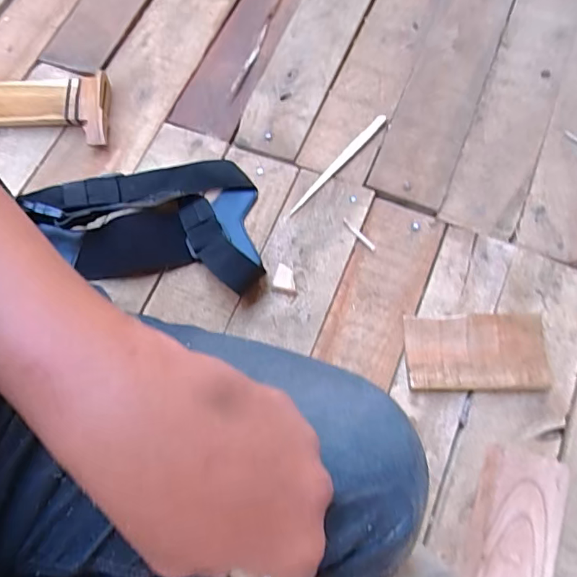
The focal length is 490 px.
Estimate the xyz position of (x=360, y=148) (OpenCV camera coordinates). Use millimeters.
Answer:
(86, -167, 578)

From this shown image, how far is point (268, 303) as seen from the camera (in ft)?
1.71

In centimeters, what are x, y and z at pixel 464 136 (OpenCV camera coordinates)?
(21.1, -18.3, 58.5)

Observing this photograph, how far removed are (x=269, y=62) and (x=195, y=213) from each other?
0.24m

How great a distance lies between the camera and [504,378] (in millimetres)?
485

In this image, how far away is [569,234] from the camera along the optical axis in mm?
547

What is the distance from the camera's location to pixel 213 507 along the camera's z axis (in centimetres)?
17.1

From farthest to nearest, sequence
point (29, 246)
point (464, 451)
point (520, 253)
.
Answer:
point (520, 253)
point (464, 451)
point (29, 246)

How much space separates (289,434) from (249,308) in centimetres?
32.3

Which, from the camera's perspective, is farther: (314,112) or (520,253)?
(314,112)

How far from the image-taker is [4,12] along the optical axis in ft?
2.08

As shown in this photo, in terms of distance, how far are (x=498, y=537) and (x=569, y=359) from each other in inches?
7.65

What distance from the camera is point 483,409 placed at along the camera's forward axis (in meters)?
0.48

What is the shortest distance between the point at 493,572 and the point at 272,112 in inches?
20.52

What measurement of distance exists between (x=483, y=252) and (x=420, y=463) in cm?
32.4

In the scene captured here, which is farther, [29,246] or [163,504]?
[29,246]

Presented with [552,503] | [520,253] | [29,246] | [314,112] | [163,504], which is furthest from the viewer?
[314,112]

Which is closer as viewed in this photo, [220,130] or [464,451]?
[464,451]

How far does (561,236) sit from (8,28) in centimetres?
74.0

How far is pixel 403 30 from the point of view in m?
0.64

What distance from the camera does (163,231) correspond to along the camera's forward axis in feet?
1.74

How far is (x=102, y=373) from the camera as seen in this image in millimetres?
167

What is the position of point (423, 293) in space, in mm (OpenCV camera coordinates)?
(144, 5, 526)
